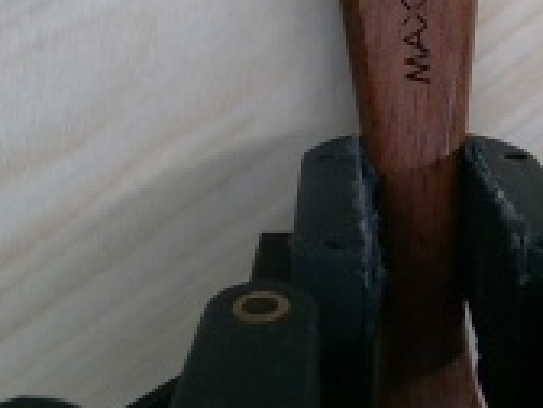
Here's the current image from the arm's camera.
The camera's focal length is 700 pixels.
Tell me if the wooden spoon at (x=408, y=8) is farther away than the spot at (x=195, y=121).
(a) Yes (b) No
b
